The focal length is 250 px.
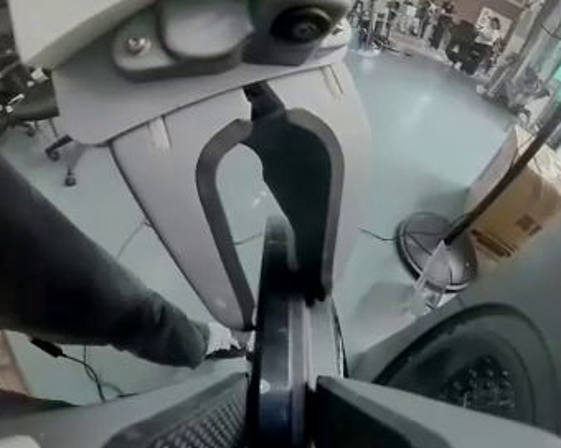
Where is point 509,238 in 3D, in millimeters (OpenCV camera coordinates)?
(1058, 39, 912)

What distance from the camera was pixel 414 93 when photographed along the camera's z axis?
224.0 cm

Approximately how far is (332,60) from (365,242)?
3.251 ft

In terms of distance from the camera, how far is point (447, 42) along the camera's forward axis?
3.390 meters

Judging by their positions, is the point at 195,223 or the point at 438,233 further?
the point at 438,233

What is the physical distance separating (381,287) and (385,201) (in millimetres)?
482

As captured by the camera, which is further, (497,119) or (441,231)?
(497,119)

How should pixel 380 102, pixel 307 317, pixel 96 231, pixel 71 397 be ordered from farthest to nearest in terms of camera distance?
1. pixel 380 102
2. pixel 96 231
3. pixel 71 397
4. pixel 307 317

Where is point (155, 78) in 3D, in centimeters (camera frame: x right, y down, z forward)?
(-4.9, -5.9, 8.8)

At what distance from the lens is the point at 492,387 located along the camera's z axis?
0.640 ft

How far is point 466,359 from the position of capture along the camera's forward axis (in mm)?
272

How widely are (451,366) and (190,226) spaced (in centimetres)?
41.9

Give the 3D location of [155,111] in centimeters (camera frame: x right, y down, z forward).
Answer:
(-5.0, -4.7, 9.3)

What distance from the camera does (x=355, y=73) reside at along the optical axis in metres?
2.323

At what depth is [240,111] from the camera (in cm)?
10.5

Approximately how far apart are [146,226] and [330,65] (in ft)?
3.500

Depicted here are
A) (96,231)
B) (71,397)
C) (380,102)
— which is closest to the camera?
(71,397)

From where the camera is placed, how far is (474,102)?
7.950 feet

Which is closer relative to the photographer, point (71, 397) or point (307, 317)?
point (307, 317)

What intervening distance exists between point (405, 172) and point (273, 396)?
5.042ft

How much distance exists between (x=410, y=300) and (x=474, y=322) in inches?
25.29

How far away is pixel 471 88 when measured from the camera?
282.3cm

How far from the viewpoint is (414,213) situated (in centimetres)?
112.6
